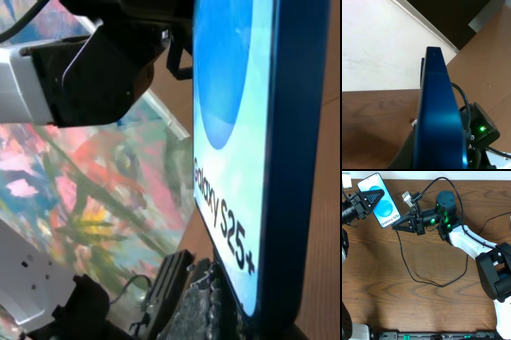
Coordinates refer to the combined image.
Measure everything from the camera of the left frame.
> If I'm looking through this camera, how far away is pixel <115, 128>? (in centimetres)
Approximately 98.4 centimetres.
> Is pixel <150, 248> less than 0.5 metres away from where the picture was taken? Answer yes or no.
No.
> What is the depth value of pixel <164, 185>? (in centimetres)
The depth is 104.1 centimetres.
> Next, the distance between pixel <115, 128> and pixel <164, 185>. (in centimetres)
I get 24.2 centimetres.
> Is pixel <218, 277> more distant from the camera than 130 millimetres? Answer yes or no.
No.
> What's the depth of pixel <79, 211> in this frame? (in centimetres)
Pixel <79, 211> sits about 133.1 centimetres away.
